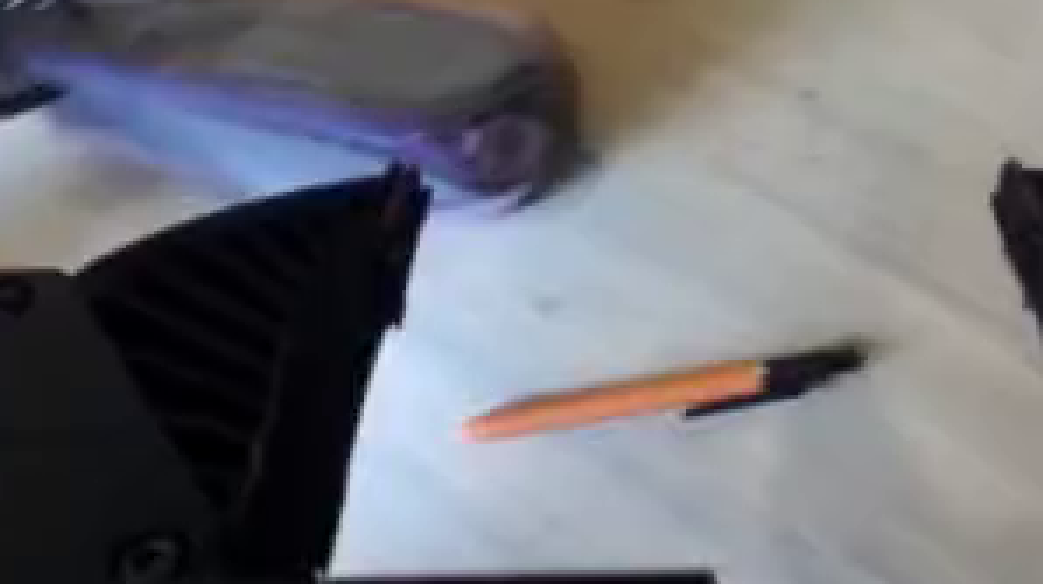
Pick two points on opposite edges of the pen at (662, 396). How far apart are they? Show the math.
Actual size: about 14.7 cm
Endpoints: (463, 433), (866, 359)
Apparent size = sqrt((866 - 463)^2 + (433 - 359)^2) = 410 px
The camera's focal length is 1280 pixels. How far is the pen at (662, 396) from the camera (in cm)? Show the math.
Depth = focal length * actual size / apparent size = 1280 * 14.7 / 410 = 45.9 cm
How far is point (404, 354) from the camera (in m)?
0.478
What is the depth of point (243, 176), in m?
0.459
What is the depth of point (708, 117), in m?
0.472
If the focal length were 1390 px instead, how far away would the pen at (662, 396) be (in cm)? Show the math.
Depth = focal length * actual size / apparent size = 1390 * 14.7 / 410 = 49.8 cm
